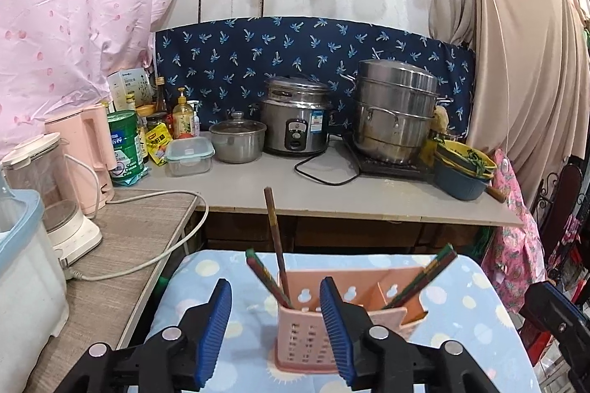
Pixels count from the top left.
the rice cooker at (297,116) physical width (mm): 225
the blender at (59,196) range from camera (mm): 449
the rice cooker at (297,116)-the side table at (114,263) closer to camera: side table
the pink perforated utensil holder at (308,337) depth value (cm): 26.5
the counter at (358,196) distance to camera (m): 0.673
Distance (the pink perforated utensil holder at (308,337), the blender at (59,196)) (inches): 23.6
